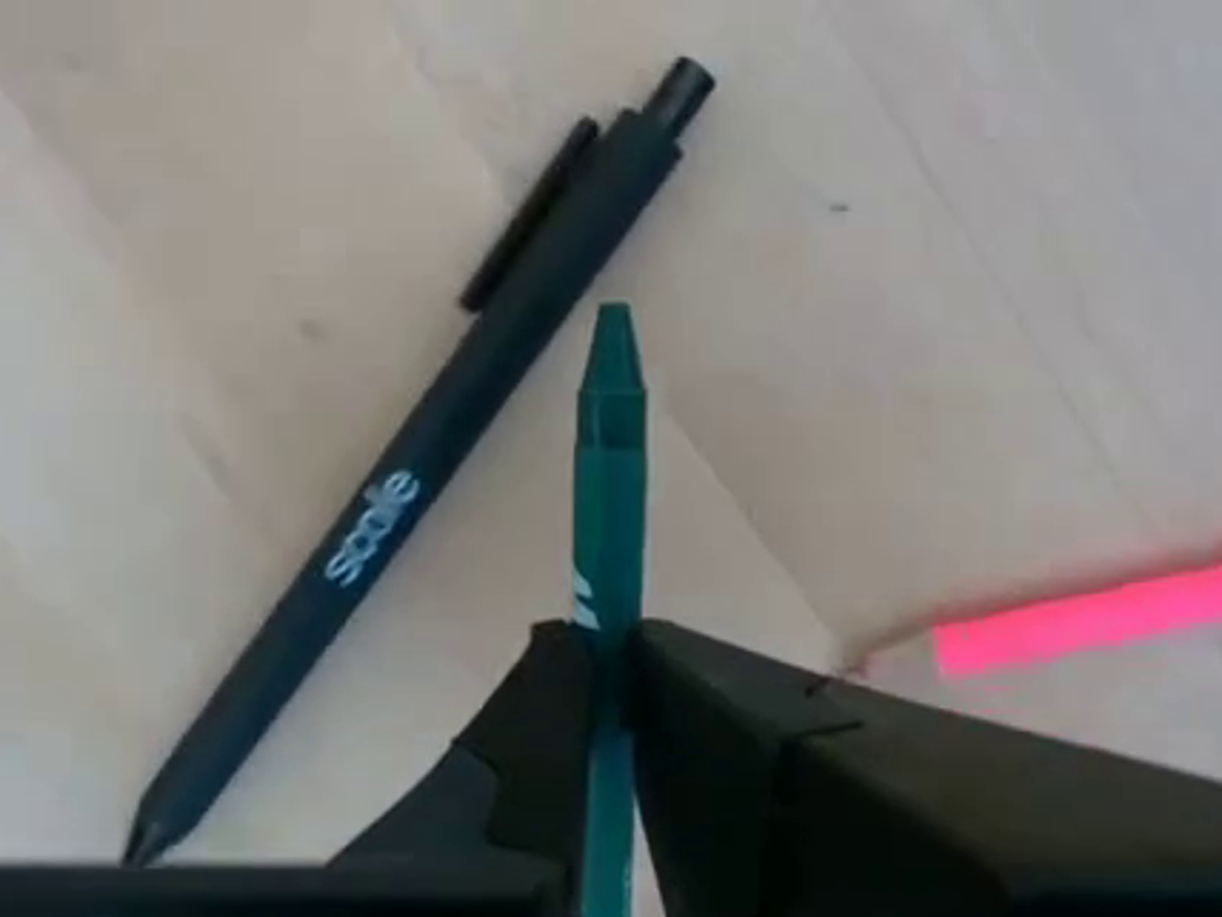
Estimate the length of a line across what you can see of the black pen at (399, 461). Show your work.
Real size: about 14.6 cm
Endpoints: (127, 843), (686, 60)
Size in the image = sqrt((686 - 127)^2 + (843 - 60)^2) = 962 px
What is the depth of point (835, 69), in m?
0.123
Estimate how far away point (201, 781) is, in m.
0.146
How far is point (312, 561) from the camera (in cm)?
13.9
